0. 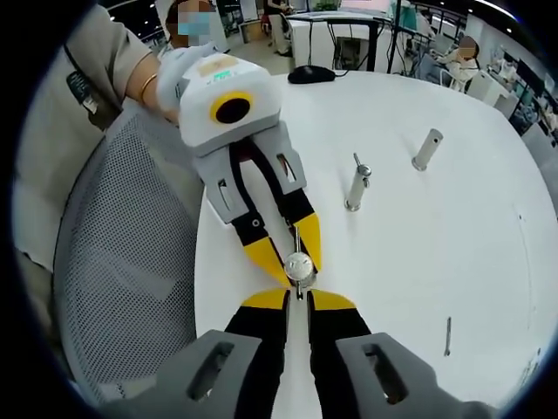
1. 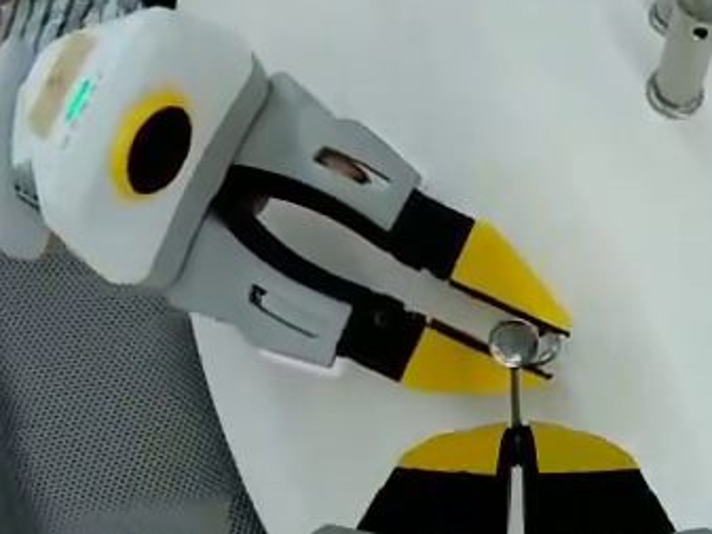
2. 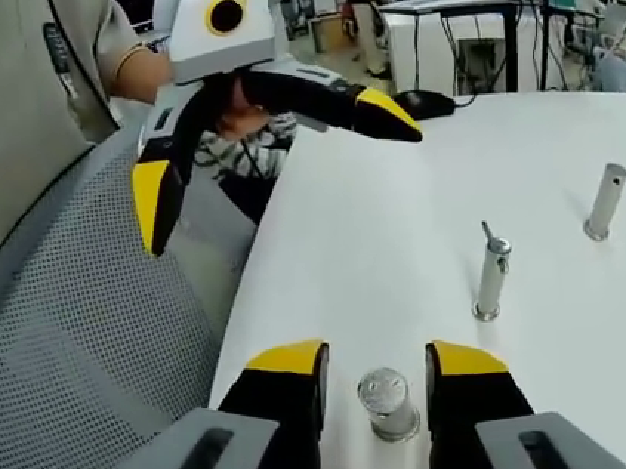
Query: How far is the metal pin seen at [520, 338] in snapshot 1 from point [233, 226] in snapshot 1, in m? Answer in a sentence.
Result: The segment joining the metal pin seen at [520, 338] in snapshot 1 and point [233, 226] in snapshot 1 has a length of 0.091 m.
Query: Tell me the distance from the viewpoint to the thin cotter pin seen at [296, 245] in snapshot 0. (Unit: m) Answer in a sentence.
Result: The z-distance from the camera to the thin cotter pin seen at [296, 245] in snapshot 0 is 0.138 m.
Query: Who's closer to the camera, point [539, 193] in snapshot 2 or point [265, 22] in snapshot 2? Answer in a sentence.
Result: Checking point [539, 193] in snapshot 2 against point [265, 22] in snapshot 2, the one with less depth is point [265, 22] in snapshot 2.
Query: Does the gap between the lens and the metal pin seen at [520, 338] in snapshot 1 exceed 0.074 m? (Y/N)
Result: Y
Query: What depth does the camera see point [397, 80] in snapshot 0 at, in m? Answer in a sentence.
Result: The z-distance from the camera to point [397, 80] in snapshot 0 is 0.344 m.
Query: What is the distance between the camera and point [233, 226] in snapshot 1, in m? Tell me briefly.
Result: The camera depth at point [233, 226] in snapshot 1 is 0.134 m.
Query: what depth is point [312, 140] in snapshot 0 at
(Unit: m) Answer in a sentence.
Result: The estimated depth of point [312, 140] in snapshot 0 from the camera is 0.253 m.
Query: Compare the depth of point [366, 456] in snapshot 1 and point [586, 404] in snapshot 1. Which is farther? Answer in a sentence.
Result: Comparing point [586, 404] in snapshot 1 and point [366, 456] in snapshot 1, the more distant object is point [366, 456] in snapshot 1.
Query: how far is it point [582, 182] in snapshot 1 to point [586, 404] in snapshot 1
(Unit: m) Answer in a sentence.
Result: In the real scene, point [582, 182] in snapshot 1 and point [586, 404] in snapshot 1 are separated by 0.092 m, point to point.
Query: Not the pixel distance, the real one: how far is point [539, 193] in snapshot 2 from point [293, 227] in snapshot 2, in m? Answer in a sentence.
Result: The estimated distance from point [293, 227] in snapshot 2 to point [539, 193] in snapshot 2 is 0.240 m.
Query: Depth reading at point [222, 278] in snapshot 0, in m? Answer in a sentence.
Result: Seen from the camera, point [222, 278] in snapshot 0 lies at a depth of 0.178 m.
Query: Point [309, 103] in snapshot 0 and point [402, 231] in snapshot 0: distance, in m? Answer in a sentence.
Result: Measured in 3D, the distance from point [309, 103] in snapshot 0 to point [402, 231] in snapshot 0 is 0.270 m.
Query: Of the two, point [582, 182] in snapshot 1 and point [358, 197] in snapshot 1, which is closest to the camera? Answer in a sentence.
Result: Measured from the camera, the closer of point [582, 182] in snapshot 1 and point [358, 197] in snapshot 1 is point [358, 197] in snapshot 1.
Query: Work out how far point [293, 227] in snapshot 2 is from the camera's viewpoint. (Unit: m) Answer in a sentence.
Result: The camera sees point [293, 227] in snapshot 2 at a depth of 0.299 m.
